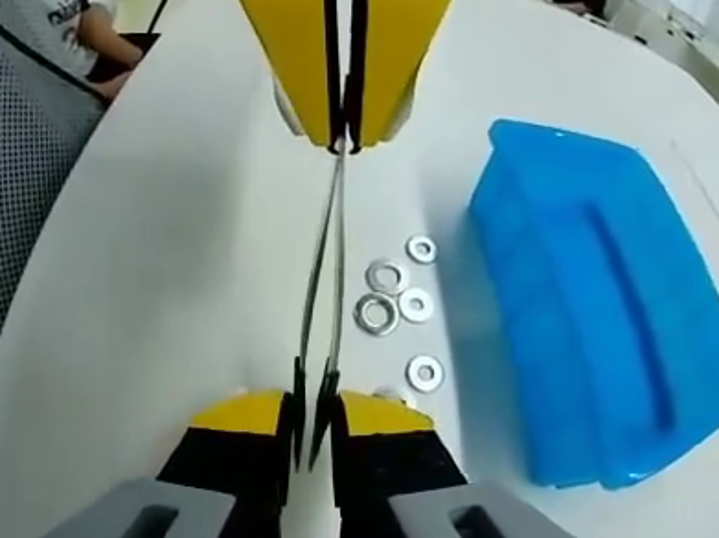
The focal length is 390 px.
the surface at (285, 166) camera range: 20.2 centimetres
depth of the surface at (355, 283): 17.0 centimetres
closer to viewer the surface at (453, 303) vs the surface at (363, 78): The surface at (363, 78)
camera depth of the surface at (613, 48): 51.7 centimetres
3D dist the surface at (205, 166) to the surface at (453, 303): 14.5 centimetres
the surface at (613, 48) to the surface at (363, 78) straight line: 74.1 centimetres
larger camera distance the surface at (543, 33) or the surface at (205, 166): The surface at (543, 33)
